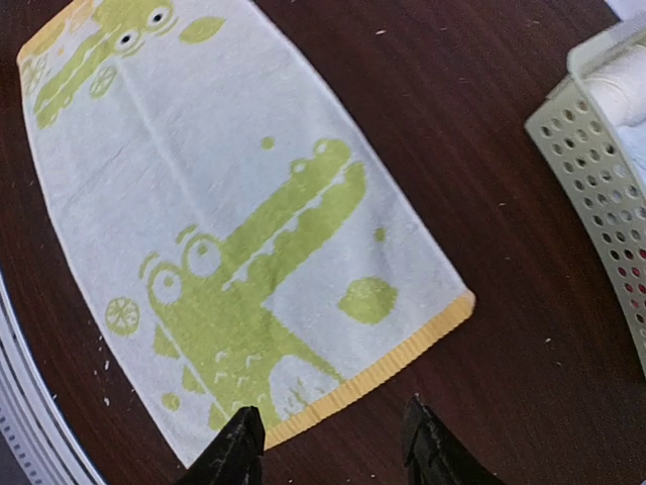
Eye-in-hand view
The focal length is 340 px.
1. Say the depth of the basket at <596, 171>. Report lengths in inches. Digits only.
6.6
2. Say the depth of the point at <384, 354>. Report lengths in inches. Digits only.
8.2
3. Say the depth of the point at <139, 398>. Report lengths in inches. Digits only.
8.5
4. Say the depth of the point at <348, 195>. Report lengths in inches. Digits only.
8.5
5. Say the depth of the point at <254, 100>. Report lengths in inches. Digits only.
9.0
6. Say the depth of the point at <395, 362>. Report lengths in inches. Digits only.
8.1
